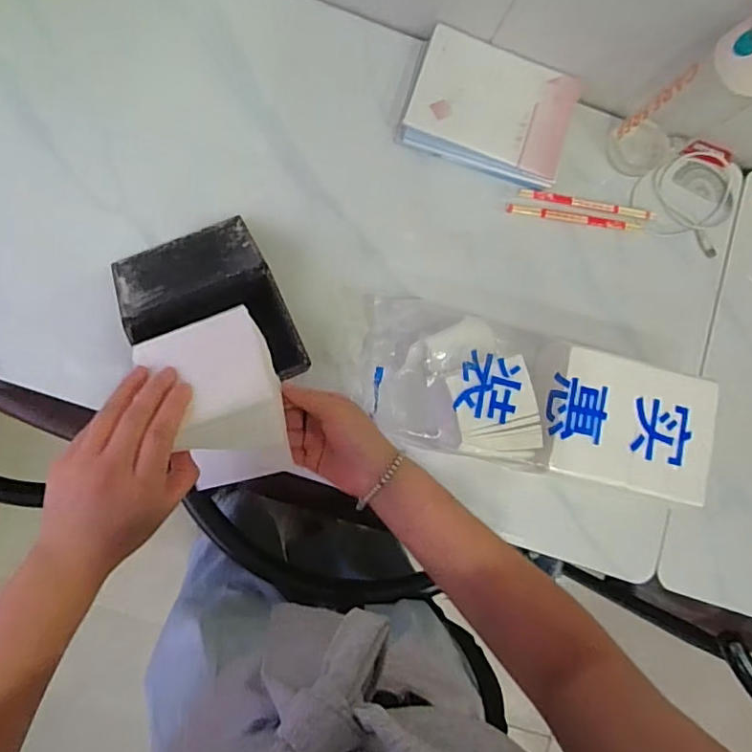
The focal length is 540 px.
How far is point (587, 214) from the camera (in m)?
0.720
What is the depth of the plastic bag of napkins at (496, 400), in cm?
64.7
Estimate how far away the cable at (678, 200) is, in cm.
73.4
